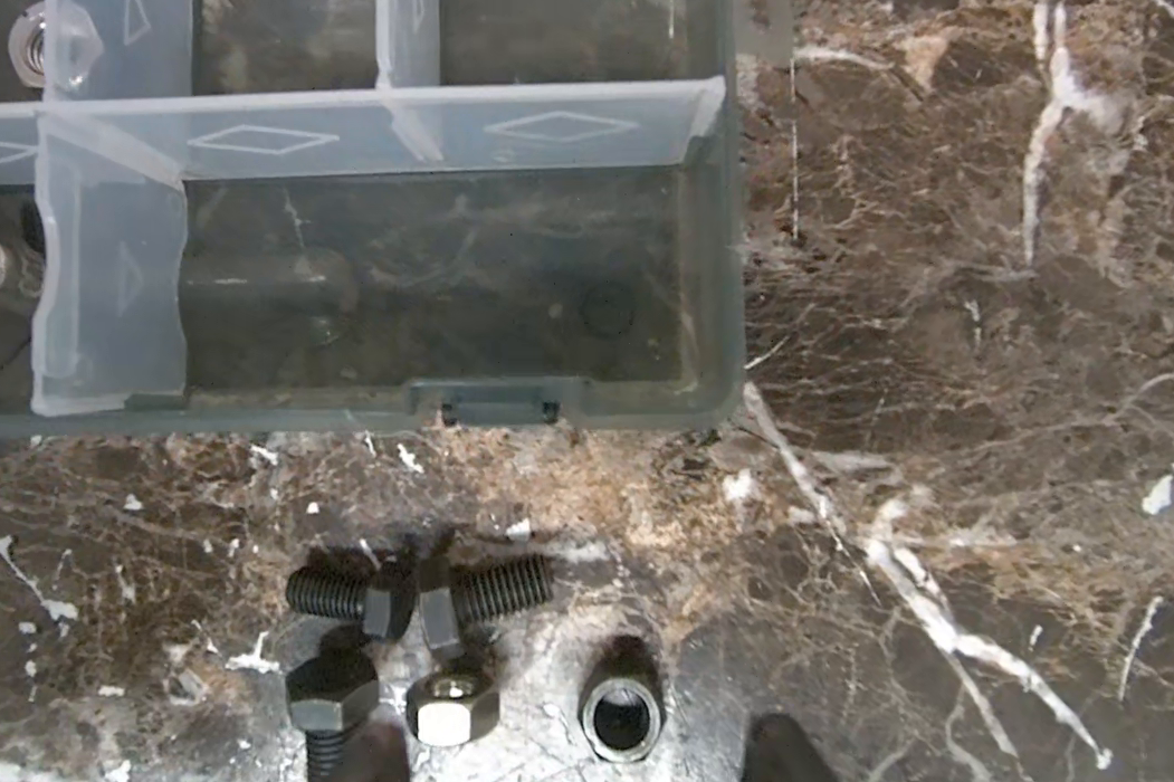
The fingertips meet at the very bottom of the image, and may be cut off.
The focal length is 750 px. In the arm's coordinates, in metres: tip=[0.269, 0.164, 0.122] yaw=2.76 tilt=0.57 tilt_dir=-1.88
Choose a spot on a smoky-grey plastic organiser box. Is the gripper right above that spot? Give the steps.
Smoky-grey plastic organiser box: at (352, 260)
Where the gripper would land: (600, 575)
Gap right in the picture ≈ -0.072 m
Gap up in the picture ≈ 0.082 m
Picture right, in the arm's axes = (cos(yaw), sin(yaw)) = (cos(2.76), sin(2.76)) = (-0.928, 0.372)
Picture up, in the arm's axes = (-sin(yaw), cos(yaw)) = (-0.372, -0.928)
Move = gap right × picture right + gap up × picture up = -0.072 × (-0.928, 0.372) + 0.082 × (-0.372, -0.928) = (0.036, -0.103) m
Target = tip + move = (0.269, 0.164) + (0.036, -0.103) = (0.305, 0.061) m
Distance to move = √(0.036² + (-0.103)²) = 0.109 m
Lined up (within 0.02 m)? 0.109 ≥ 0.02, so no
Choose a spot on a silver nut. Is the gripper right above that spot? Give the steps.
Silver nut: at (449, 697)
Where the gripper would land: (600, 575)
Gap right in the picture ≈ -0.038 m
Gap up in the picture ≈ -0.024 m
Picture right, in the arm's axes = (cos(yaw), sin(yaw)) = (cos(2.76), sin(2.76)) = (-0.928, 0.372)
Picture up, in the arm's axes = (-sin(yaw), cos(yaw)) = (-0.372, -0.928)
Move = gap right × picture right + gap up × picture up = -0.038 × (-0.928, 0.372) + (-0.024) × (-0.372, -0.928) = (0.044, 0.008) m
Target = tip + move = (0.269, 0.164) + (0.044, 0.008) = (0.313, 0.172) m
Distance to move = √(0.044² + 0.008²) = 0.045 m
Lined up (within 0.02 m)? 0.045 ≥ 0.02, so no
